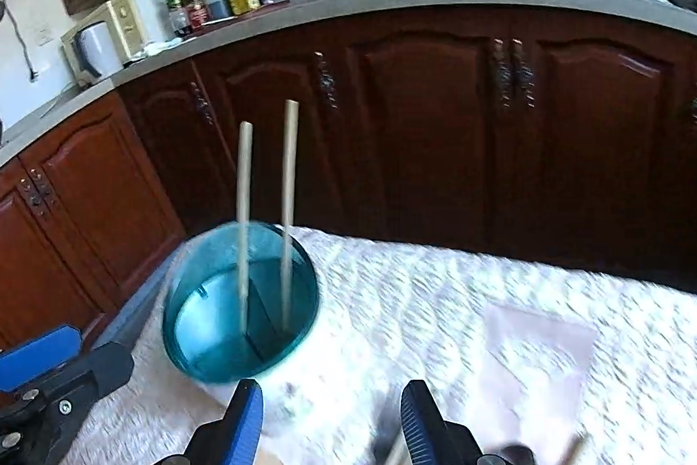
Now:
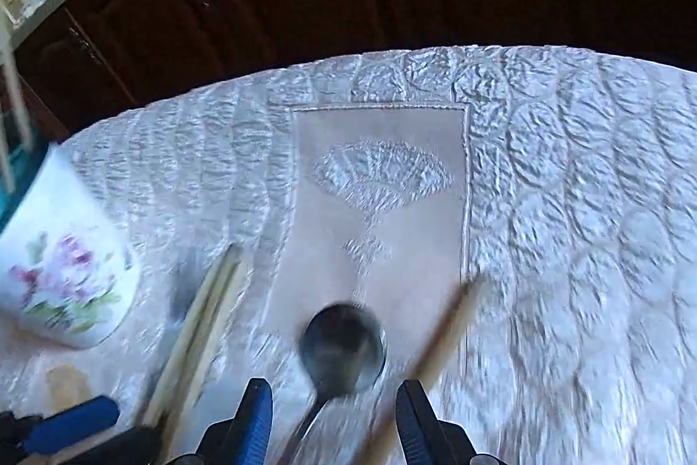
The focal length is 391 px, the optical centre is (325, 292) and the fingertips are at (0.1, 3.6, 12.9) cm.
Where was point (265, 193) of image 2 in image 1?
[457, 354]
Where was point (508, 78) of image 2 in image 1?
[623, 313]
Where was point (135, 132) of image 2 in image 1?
[336, 263]
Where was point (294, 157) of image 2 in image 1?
[482, 334]
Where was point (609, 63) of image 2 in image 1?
[680, 305]
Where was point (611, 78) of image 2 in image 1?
[678, 316]
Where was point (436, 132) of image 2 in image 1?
[576, 341]
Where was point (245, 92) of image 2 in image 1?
[451, 272]
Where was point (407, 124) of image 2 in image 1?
[560, 332]
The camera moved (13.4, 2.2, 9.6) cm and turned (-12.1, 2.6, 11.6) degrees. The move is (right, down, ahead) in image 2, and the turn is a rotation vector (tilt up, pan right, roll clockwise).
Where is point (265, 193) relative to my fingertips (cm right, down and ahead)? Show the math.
Match in image 1: (457, 354)
Lens distortion: too large to triangulate
Estimated depth ≈ 22.4 cm
Right of the camera ≈ -3.6 cm
Down from the camera ≈ -5.9 cm
Offset = (right, down, depth) - fingertips = (-3.6, -5.9, 22.4) - (0.1, 3.6, 12.9) = (-3.7, -9.5, 9.5) cm
Is that point where the fingertips would close? no
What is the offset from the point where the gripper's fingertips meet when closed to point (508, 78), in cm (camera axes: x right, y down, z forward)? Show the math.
Match in image 1: (623, 313)
Lens distortion: too large to triangulate
Estimated depth ≈ 15.9 cm
Right of the camera ≈ 9.2 cm
Down from the camera ≈ -10.8 cm
Offset = (right, down, depth) - fingertips = (9.2, -10.8, 15.9) - (0.1, 3.6, 12.9) = (9.1, -14.4, 3.0) cm
Is that point where the fingertips would close? no
